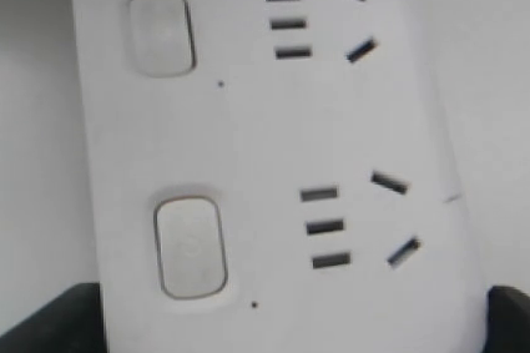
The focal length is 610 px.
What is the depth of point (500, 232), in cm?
14.6
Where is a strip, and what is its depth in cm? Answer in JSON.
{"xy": [279, 333], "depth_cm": 9.7}
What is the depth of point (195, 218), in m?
0.099
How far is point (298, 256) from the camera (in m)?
0.102
